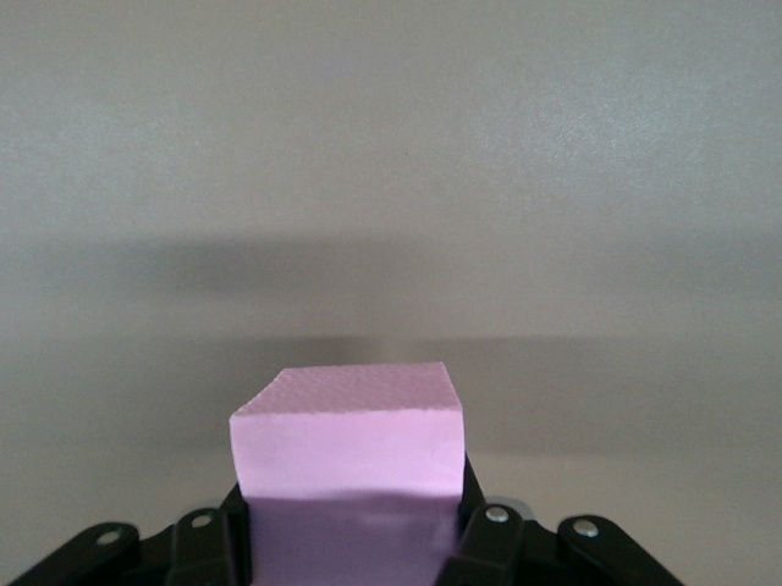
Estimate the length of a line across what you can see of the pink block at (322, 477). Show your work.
Real size ≈ 5.7 cm
Edge pixels: (239, 480), (462, 473)
Size in pixels = sqrt((462 - 239)^2 + (480 - 473)^2) = 223 px
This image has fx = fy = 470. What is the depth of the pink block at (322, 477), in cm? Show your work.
Depth = focal length * real size / size in pixels = 470 * 5.7 / 223 = 12.0 cm
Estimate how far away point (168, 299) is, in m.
0.258
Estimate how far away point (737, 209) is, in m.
0.230
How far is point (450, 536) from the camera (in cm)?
11.9
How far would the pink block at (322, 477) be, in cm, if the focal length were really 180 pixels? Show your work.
Depth = focal length * real size / size in pixels = 180 * 5.7 / 223 = 4.6 cm
